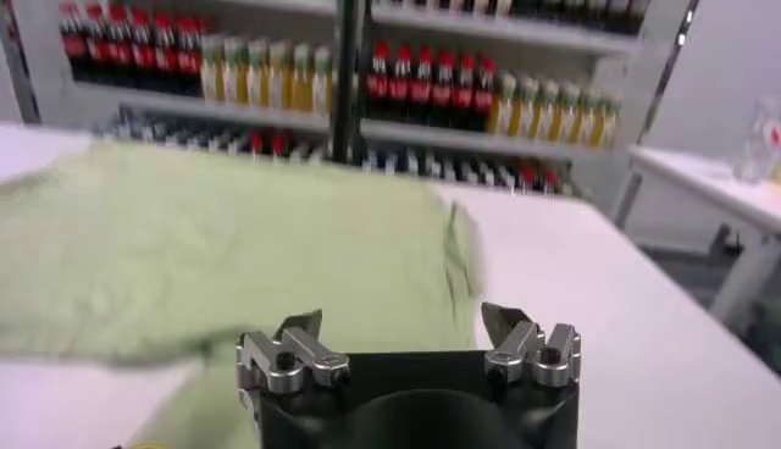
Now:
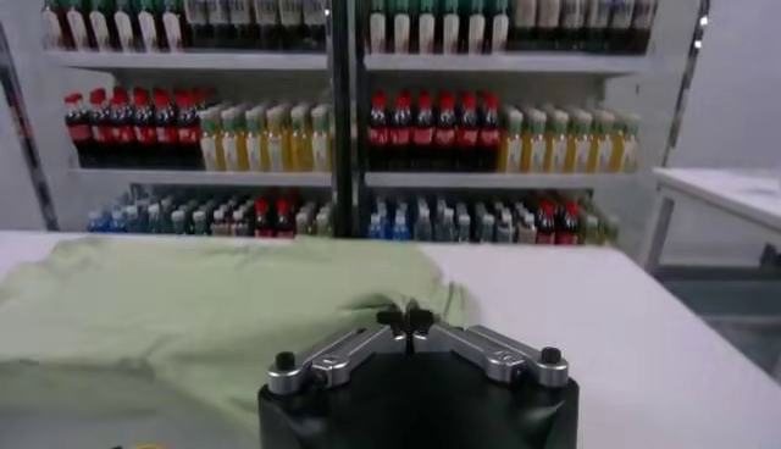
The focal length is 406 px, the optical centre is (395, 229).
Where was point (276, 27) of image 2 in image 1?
out of view
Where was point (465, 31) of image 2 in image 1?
out of view
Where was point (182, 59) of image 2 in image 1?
out of view
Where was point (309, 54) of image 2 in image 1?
out of view
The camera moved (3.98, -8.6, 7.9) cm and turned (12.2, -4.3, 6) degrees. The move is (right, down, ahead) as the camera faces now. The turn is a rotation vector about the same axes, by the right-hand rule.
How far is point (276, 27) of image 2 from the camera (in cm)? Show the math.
Match in image 1: out of view, so can't triangulate
Depth by eye: about 122.7 cm
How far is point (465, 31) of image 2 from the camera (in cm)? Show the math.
Match in image 1: out of view, so can't triangulate
Depth by eye: about 122.8 cm
